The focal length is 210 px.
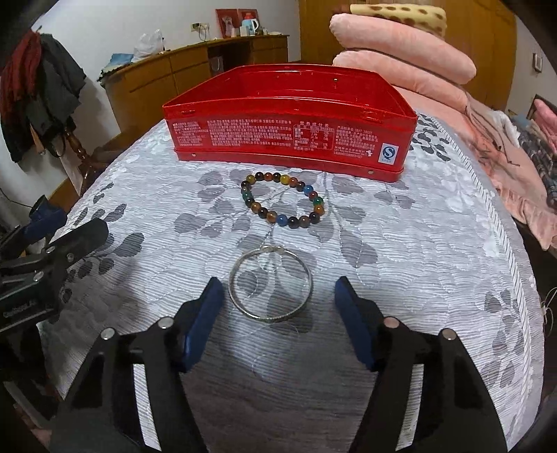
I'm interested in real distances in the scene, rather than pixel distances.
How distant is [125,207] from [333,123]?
0.209 metres

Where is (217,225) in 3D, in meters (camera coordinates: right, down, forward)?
(-0.046, -0.002, 0.155)

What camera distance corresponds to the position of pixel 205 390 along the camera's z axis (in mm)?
84

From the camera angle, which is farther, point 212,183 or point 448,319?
point 212,183

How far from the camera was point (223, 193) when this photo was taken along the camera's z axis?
177 mm

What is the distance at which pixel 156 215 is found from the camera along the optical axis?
6.50 inches

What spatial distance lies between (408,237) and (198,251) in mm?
153

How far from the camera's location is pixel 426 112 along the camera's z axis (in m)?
0.523

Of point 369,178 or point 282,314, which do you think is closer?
point 282,314

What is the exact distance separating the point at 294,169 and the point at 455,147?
10.87 inches

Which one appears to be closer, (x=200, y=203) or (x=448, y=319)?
(x=448, y=319)

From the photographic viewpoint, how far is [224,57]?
1555 mm

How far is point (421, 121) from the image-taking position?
28.7cm

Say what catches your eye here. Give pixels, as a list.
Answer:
- bangle (271, 283)

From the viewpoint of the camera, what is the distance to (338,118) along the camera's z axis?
14.7 centimetres

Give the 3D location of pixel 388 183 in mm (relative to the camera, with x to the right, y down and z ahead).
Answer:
(102, -42, 178)

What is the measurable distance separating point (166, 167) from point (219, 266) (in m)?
0.153

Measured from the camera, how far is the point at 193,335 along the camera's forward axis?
0.070 meters
